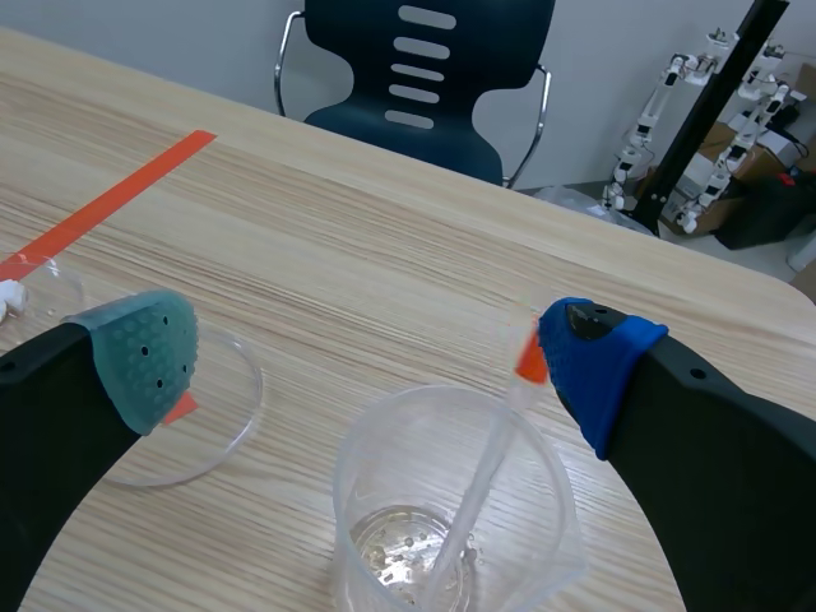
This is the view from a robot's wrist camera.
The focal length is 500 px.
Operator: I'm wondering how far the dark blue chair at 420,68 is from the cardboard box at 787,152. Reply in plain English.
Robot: Straight-line distance, the cardboard box at 787,152 to the dark blue chair at 420,68: 143.1 cm.
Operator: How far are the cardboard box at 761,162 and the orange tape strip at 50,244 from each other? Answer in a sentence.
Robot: The estimated distance from the orange tape strip at 50,244 to the cardboard box at 761,162 is 193.1 cm.
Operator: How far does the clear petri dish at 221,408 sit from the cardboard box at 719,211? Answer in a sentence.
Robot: The distance of the cardboard box at 719,211 from the clear petri dish at 221,408 is about 185.8 cm.
